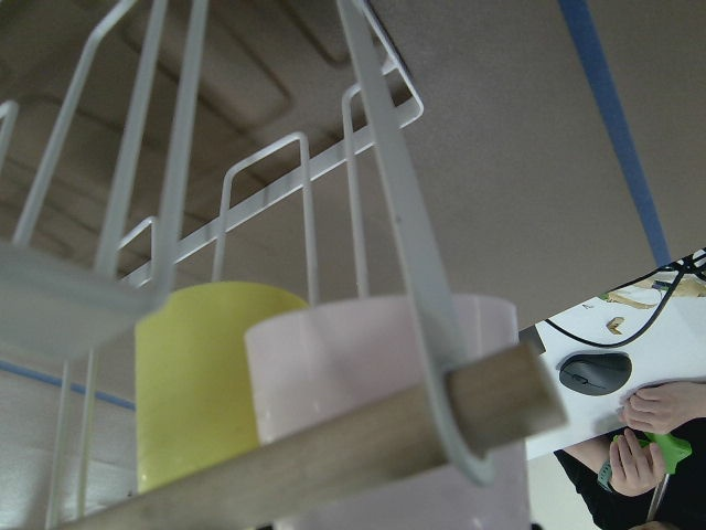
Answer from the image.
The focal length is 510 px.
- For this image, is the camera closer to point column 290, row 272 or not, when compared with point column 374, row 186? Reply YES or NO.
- NO
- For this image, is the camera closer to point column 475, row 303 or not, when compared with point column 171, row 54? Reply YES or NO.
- YES
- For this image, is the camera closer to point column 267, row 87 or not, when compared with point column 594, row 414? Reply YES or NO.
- YES
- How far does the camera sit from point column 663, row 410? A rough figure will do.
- about 32in
